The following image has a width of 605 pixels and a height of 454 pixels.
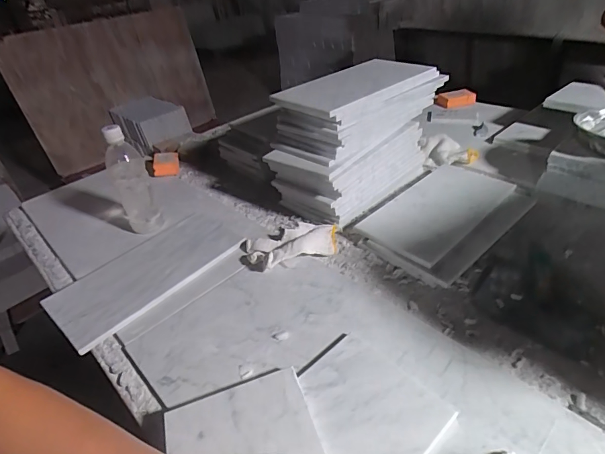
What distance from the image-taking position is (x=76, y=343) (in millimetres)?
532

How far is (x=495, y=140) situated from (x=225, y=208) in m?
0.669

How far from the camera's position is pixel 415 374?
17.85 inches

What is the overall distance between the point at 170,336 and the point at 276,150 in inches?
15.32

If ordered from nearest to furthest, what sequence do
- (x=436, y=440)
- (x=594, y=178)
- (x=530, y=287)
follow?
1. (x=436, y=440)
2. (x=530, y=287)
3. (x=594, y=178)

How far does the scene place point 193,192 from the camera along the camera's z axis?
0.896 m

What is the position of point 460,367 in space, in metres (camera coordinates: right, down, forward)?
(0.191, 0.170, 0.461)

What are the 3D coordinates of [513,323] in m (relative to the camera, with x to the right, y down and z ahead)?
(0.284, 0.130, 0.513)

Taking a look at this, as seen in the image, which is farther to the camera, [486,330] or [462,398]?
[486,330]

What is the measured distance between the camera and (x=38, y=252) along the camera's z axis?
2.492 feet

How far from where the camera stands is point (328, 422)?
1.343ft

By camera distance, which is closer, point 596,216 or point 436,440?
point 436,440

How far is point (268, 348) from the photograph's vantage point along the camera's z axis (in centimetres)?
50.5

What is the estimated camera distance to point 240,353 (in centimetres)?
50.4

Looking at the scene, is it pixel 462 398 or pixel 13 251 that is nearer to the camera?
pixel 462 398

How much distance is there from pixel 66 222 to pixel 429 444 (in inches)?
32.75

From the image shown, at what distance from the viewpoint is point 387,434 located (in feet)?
1.292

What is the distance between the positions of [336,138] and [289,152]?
11.3cm

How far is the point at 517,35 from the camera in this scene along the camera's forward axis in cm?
174.4

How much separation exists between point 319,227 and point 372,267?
128 mm

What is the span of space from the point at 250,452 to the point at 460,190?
594mm

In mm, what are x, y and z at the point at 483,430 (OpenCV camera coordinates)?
(190, 213, 399)

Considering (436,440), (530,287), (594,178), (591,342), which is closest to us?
(436,440)
